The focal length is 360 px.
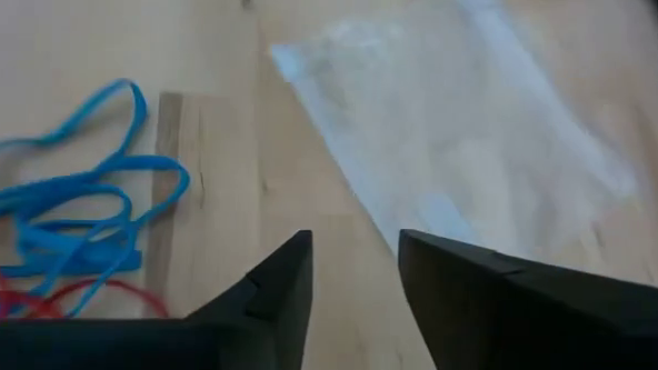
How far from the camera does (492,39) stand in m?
0.23

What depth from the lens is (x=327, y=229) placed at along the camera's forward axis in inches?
6.35

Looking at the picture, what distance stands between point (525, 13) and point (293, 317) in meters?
0.26

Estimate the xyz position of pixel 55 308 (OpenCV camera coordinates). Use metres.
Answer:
(-0.096, 0.043, 0.123)

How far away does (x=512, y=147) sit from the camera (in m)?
0.21

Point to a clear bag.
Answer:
(462, 126)

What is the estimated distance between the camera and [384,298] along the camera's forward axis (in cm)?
15.9

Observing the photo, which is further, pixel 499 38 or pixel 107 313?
pixel 499 38

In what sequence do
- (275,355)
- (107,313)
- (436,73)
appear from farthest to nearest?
(436,73), (107,313), (275,355)

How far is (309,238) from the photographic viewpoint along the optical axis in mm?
96

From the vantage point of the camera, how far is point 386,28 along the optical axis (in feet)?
0.68

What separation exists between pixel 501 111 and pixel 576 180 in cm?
5.9

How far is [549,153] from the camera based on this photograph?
0.697 ft

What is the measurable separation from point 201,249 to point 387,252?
81mm

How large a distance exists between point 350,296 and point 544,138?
153 mm

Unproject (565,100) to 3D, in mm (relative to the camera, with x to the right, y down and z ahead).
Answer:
(151, -54, 231)

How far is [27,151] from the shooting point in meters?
0.14
